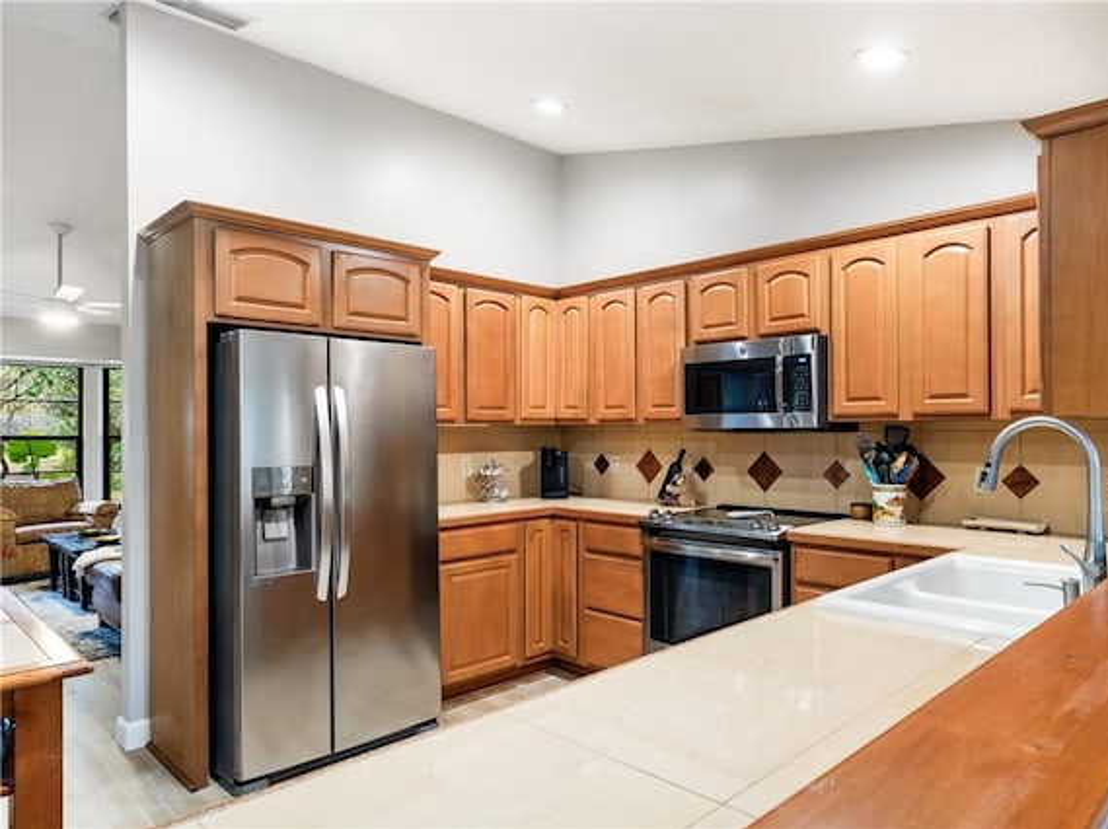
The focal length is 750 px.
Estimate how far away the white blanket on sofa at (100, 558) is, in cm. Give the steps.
Endpoints: (72, 569), (122, 547)
Real size ≈ 38.3 cm
Apparent size = √((122 − 72)² + (569 − 547)²) = 55 px
Depth = focal length × real size ÷ apparent size = 750 × 38.3 ÷ 55 = 522.3 cm
